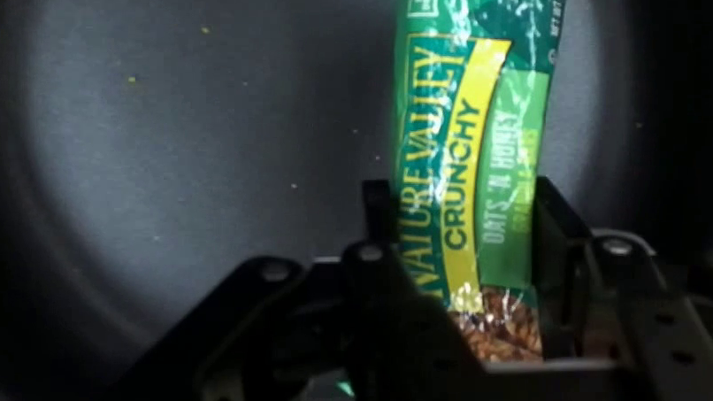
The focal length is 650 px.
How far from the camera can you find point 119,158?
0.774ft

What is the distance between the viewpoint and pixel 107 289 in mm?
241

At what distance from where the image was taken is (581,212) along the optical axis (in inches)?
10.01

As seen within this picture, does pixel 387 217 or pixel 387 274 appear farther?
pixel 387 217

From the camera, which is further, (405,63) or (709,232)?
(709,232)

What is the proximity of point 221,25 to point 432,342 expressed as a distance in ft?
0.568

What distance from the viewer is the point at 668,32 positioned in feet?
0.745

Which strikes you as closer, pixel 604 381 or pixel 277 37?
pixel 604 381

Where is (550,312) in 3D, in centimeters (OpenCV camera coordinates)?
(4.4, 2.5, 14.9)

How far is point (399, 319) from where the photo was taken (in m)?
0.098

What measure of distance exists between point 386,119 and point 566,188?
76 millimetres

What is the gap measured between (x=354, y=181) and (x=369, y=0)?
6.8 centimetres

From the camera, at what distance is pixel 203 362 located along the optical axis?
0.099m

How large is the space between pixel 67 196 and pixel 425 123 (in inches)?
5.85

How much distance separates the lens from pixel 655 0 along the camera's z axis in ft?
0.750

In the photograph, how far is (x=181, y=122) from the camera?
23.6 centimetres

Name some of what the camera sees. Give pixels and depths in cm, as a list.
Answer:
- black pan (191, 149): 23.8 cm
- green granola bar (466, 97): 15.0 cm

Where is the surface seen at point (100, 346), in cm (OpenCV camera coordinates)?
(-9.3, 5.2, 23.5)
